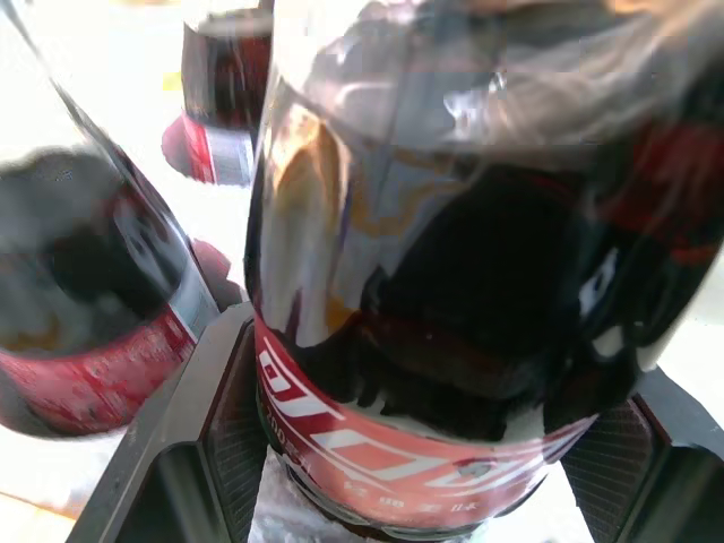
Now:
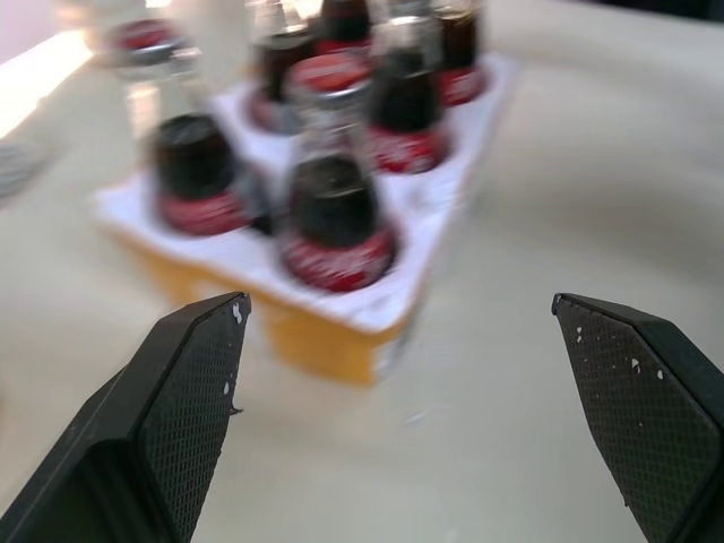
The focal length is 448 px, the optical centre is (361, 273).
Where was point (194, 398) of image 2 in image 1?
on the gripper
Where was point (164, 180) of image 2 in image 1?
out of view
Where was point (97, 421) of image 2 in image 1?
on the gripper
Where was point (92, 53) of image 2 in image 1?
out of view
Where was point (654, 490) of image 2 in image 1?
on the gripper
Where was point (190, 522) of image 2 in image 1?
on the gripper
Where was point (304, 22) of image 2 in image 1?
out of view
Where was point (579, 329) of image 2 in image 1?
on the gripper
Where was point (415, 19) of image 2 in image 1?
out of view
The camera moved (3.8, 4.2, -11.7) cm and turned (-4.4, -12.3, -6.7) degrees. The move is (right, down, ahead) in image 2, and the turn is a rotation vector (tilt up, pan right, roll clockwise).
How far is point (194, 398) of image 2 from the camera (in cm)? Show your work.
Same point in image 1: it moves with the camera, so can't triangulate
Estimated depth ≈ 7.1 cm
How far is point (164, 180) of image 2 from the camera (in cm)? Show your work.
Same point in image 1: out of view, so can't triangulate
Estimated depth ≈ 21.9 cm
